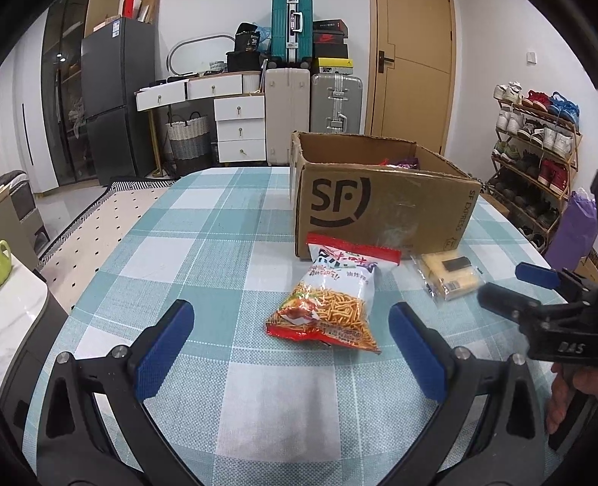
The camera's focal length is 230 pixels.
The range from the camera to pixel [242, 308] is twenty centimetres.
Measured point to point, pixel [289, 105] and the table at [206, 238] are one hundred forty-six centimetres apart.
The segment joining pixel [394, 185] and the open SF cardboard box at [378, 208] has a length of three centimetres.
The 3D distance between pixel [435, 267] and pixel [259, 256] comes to twenty centimetres.
